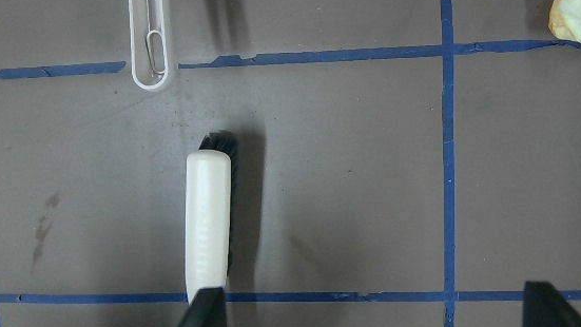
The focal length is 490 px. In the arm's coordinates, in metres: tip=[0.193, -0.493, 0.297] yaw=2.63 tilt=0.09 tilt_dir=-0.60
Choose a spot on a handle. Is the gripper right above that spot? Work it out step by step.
Handle: pixel (153, 66)
Where the gripper would land: (375, 147)
Error right in the image ≈ -0.172 m
Error up in the image ≈ 0.078 m
Image right, in the arm's axes = (cos(yaw), sin(yaw)) = (cos(2.63), sin(2.63)) = (-0.872, 0.490)
Image up, in the arm's axes = (-sin(yaw), cos(yaw)) = (-0.490, -0.872)
Move = error right × image right + error up × image up = -0.172 × (-0.872, 0.490) + 0.078 × (-0.490, -0.872) = (0.112, -0.152) m
Target = tip + move = (0.193, -0.493) + (0.112, -0.152) = (0.305, -0.645) m
Length of the move = √(0.112² + (-0.152)²) = 0.189 m
Lined up (within 0.02 m)? 0.189 ≥ 0.02, so no
